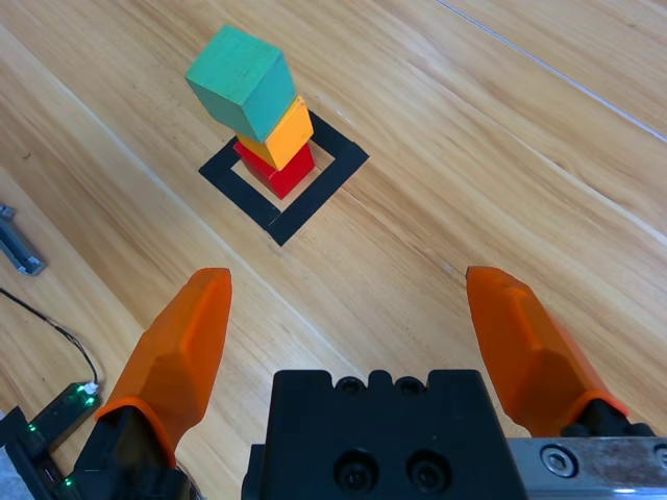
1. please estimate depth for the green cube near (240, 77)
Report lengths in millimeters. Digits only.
218
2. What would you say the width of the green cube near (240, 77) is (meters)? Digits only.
0.054
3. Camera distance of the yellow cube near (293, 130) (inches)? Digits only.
10.6
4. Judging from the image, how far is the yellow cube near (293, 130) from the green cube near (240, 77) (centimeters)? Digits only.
5.8
